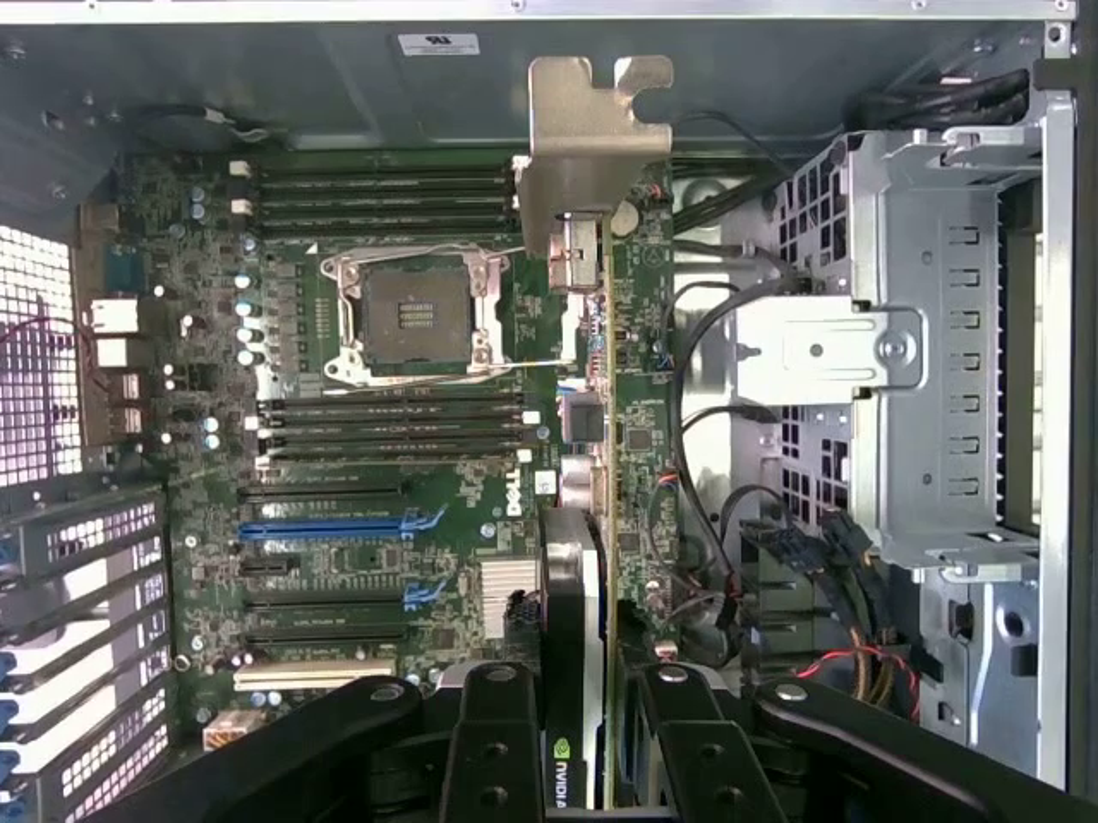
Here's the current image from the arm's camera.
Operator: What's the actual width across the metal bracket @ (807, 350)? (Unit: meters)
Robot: 0.047 m.
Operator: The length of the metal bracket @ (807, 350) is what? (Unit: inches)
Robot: 3.4 in.
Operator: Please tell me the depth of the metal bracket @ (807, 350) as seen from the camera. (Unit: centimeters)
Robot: 30.0 cm.
